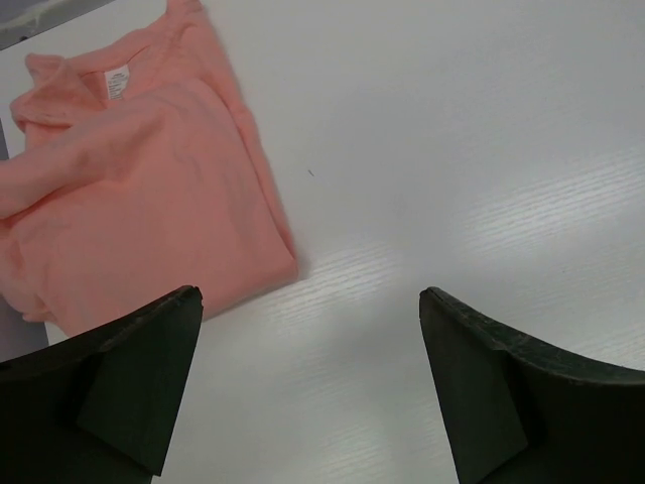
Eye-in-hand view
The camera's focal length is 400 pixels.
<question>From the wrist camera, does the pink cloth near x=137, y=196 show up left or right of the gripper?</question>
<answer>left</answer>
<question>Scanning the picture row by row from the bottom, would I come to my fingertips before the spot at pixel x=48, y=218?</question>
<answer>yes</answer>
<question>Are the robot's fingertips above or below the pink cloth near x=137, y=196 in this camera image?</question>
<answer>below</answer>
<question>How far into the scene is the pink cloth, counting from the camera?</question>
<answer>32.0 centimetres</answer>
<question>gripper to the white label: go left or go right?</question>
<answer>left</answer>
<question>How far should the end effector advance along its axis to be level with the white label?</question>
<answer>28.1 centimetres</answer>
